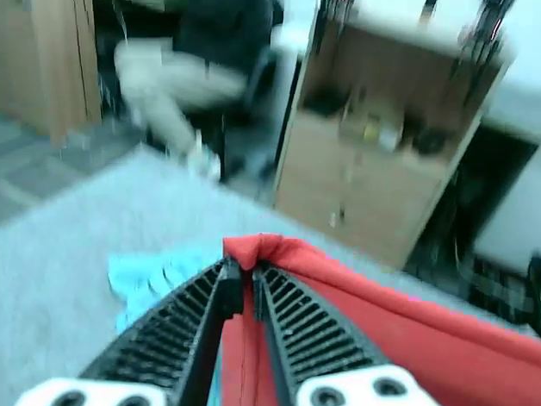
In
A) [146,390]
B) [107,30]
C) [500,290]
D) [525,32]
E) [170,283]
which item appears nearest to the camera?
[146,390]

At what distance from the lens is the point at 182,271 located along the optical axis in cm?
55.0

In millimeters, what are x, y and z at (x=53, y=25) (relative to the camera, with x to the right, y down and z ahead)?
(-912, -747, 1624)

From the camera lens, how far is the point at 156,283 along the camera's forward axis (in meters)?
0.53

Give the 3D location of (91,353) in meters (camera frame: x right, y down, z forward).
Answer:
(-0.202, 0.170, 0.440)

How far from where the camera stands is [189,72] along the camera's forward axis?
4.647 ft

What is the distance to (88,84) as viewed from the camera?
6.110ft

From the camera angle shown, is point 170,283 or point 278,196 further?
point 278,196

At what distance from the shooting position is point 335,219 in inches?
48.97

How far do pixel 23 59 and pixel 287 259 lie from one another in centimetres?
201.4

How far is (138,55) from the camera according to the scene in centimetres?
138.4

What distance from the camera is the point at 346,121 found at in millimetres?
1124

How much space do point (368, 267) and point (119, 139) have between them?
5.582 ft

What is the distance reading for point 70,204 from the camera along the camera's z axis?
0.65m

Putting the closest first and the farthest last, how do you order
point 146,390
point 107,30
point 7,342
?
point 146,390 → point 7,342 → point 107,30

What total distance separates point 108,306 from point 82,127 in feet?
5.57

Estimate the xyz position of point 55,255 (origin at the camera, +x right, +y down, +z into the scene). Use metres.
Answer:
(-0.306, 0.075, 0.554)

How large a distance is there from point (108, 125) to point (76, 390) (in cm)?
222.0

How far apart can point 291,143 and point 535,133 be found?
71.0cm

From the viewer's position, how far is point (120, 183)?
0.72 metres

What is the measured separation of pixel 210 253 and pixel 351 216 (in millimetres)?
711

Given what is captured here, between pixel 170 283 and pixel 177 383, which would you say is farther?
pixel 170 283

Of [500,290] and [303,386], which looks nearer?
[303,386]
